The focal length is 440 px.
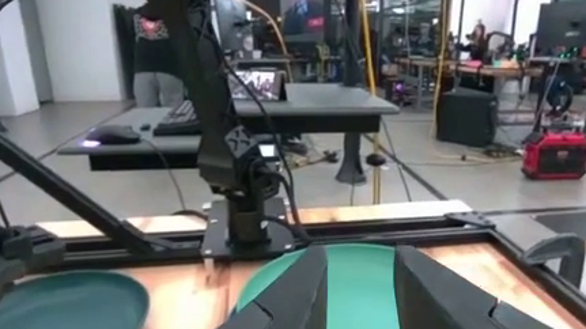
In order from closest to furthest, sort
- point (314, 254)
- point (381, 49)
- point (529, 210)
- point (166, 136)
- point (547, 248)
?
point (314, 254), point (547, 248), point (166, 136), point (529, 210), point (381, 49)

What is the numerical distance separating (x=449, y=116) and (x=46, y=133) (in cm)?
380.1

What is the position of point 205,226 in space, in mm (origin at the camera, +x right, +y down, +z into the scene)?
(-138, 100, 714)

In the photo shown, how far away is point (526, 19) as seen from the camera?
4.856 meters

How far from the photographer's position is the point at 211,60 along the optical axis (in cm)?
51.8

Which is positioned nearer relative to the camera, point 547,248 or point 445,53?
point 547,248

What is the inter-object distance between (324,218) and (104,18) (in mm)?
5237

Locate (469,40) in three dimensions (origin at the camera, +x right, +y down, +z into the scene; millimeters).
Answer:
(1979, -1387, 4841)

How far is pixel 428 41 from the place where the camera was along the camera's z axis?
201.18 inches

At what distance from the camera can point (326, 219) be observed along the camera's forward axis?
0.722 metres

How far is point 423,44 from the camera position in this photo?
16.850 feet

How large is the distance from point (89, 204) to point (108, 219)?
3.0 centimetres

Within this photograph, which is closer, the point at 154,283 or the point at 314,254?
the point at 314,254

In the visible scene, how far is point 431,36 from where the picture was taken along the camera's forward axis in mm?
5096

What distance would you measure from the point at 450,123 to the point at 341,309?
418.6cm

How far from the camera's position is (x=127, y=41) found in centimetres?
527.5

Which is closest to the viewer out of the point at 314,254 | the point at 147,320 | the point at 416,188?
the point at 314,254

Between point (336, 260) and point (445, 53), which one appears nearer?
point (336, 260)

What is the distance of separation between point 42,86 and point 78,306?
5525 mm

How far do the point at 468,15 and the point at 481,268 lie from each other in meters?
5.176

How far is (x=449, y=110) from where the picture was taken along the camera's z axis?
4317mm

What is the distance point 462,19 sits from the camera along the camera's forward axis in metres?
4.991

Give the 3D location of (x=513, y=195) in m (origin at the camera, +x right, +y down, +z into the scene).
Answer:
(1.576, 0.218, 3.023)
